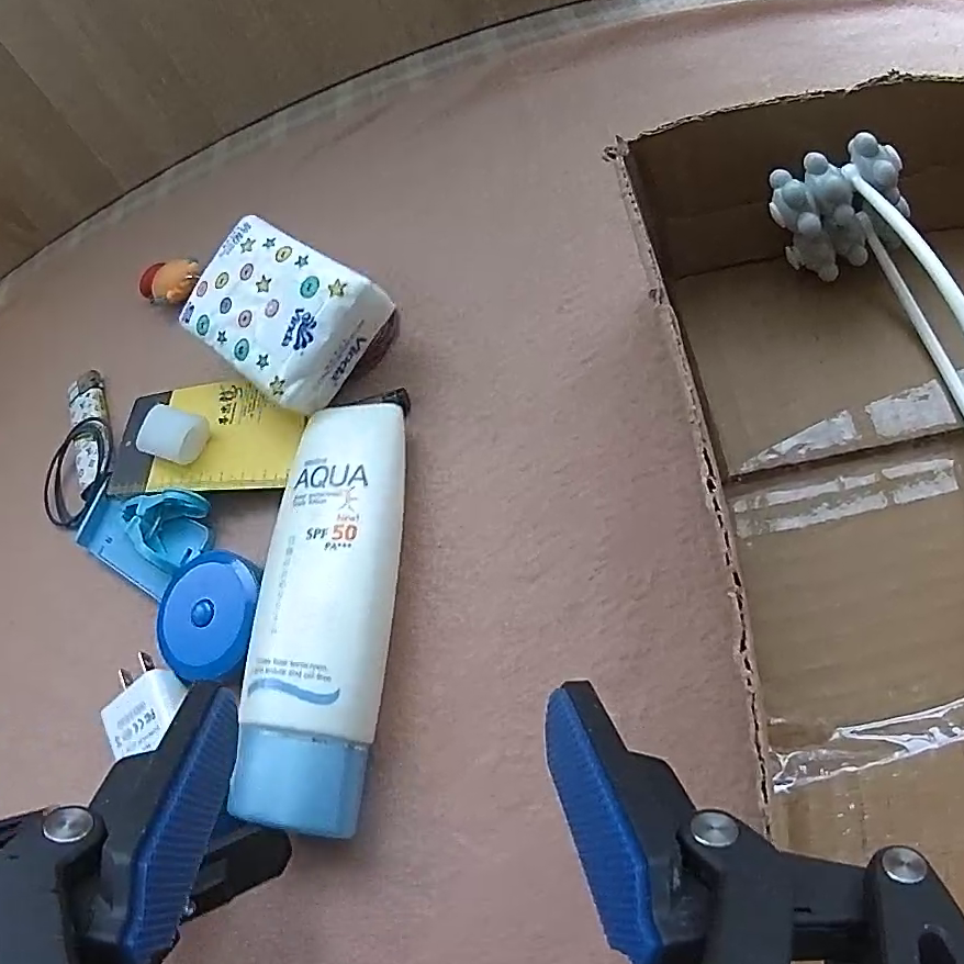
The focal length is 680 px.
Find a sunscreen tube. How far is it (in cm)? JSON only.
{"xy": [315, 667], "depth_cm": 19.5}
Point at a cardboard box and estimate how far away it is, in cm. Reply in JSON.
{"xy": [900, 676], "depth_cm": 13.8}
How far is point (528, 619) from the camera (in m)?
0.199
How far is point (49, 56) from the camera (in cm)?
34.3
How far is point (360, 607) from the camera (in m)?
0.203
